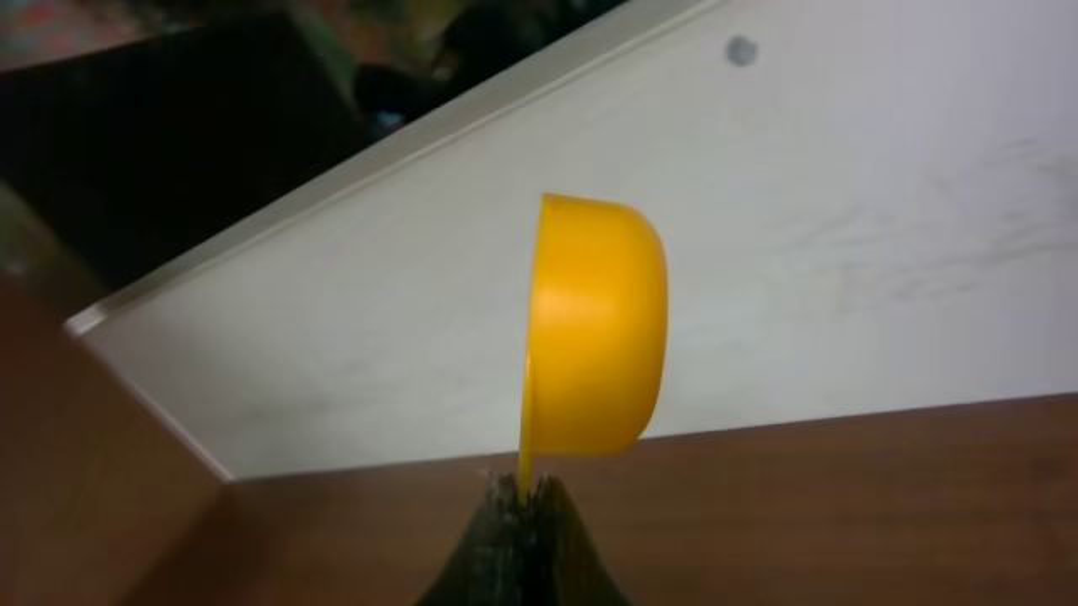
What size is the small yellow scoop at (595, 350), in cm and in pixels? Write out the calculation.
True span ≈ 5.1 cm
Edges: (588, 453), (606, 203)
Span in the image = √((606 - 588)² + (453 - 203)²) = 251 px
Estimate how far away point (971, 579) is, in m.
0.345
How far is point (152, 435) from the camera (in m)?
0.940
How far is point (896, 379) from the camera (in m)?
0.454
